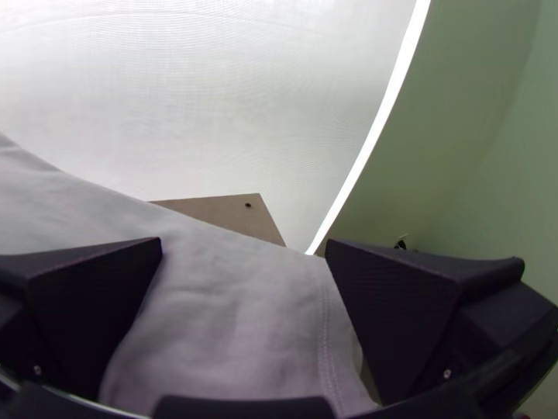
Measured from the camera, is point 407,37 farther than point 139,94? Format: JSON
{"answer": true}

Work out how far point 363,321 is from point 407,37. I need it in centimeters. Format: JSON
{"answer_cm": 46.3}

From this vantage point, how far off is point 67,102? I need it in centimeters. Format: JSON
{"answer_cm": 21.3}

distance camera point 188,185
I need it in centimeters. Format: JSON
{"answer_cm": 37.8}

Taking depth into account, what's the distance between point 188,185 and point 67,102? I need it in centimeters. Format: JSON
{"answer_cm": 21.3}

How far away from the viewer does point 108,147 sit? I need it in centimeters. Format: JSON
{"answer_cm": 27.5}

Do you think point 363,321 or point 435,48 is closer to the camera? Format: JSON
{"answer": "point 363,321"}

